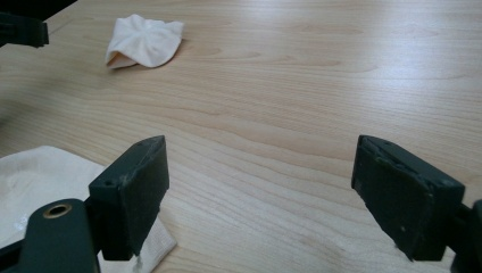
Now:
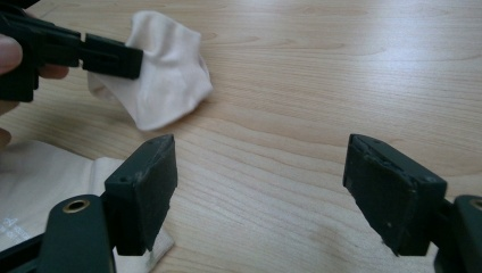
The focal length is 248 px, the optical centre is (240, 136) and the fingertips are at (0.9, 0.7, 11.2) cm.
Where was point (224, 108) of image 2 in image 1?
[226, 120]
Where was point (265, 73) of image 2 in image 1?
[265, 87]
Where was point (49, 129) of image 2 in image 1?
[63, 135]
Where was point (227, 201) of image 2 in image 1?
[226, 206]
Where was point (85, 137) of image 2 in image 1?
[96, 143]
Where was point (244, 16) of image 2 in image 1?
[247, 33]
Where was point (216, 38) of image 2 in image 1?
[220, 53]
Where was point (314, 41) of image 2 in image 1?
[311, 58]
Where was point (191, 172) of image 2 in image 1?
[194, 179]
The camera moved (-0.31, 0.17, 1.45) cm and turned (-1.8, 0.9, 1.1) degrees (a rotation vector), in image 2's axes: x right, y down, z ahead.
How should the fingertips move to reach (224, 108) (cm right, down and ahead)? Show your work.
Same point in image 1: (226, 120)
Lens distortion: small
With the camera's turn undone = (226, 120) rotated by (1.8, -0.9, -1.1) degrees = (222, 112)
Disparity in y = 112 − 108 = 4 px, too small to triangulate
Depth by eye ≈ 20.3 cm
Right of the camera = (x − centre x) × depth / focal length = (224 − 240) × 20.3 / 248 = -1.3 cm
Down from the camera = (y − centre y) × depth / focal length = (108 − 136) × 20.3 / 248 = -2.3 cm
From the fingertips = (right, down, depth) − fingertips = (-1.3, -2.3, 20.3) − (0.9, 0.7, 11.2) = (-2.2, -3.0, 9.1) cm
Between the fingers? no
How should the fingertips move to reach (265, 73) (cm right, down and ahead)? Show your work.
Same point in image 1: (265, 87)
Lens distortion: small
With the camera's turn undone = (265, 87) rotated by (1.8, -0.9, -1.1) degrees = (260, 78)
Disparity in x = 260 − 265 = -5 px, too small to triangulate
Depth by eye ≈ 22.0 cm
Right of the camera = (x − centre x) × depth / focal length = (265 − 240) × 22.0 / 248 = 2.2 cm
Down from the camera = (y − centre y) × depth / focal length = (73 − 136) × 22.0 / 248 = -5.6 cm
From the fingertips = (right, down, depth) − fingertips = (2.2, -5.6, 22.0) − (0.9, 0.7, 11.2) = (1.3, -6.3, 10.8) cm
Between the fingers? no
